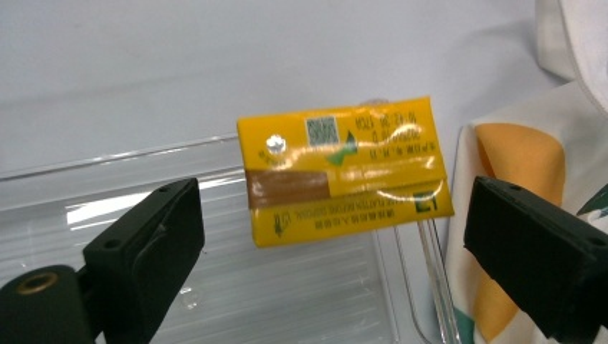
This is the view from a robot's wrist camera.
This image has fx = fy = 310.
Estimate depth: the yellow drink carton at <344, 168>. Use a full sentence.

The distance from the camera to the yellow drink carton at <344, 168> is 0.111 m.

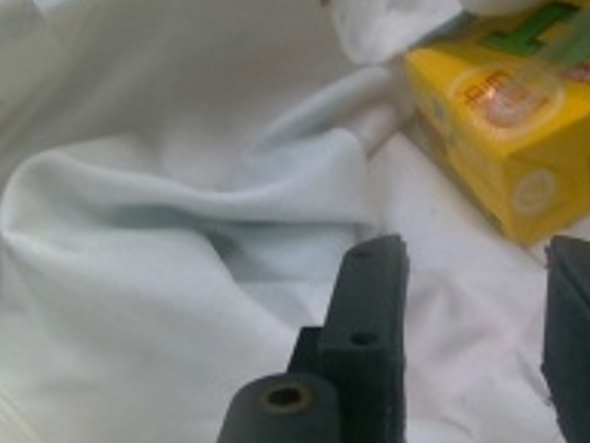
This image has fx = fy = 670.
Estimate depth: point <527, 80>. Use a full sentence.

The distance from the camera to point <527, 80> is 0.187 m.

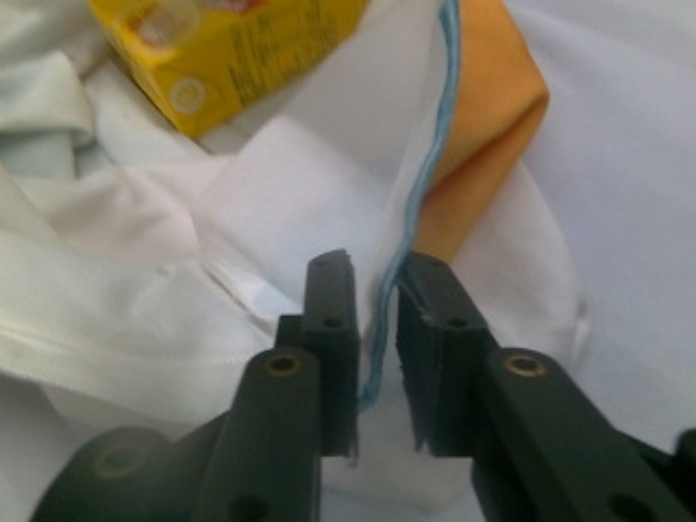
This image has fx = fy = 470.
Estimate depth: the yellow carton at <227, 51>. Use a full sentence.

The distance from the camera to the yellow carton at <227, 51> is 0.182 m.

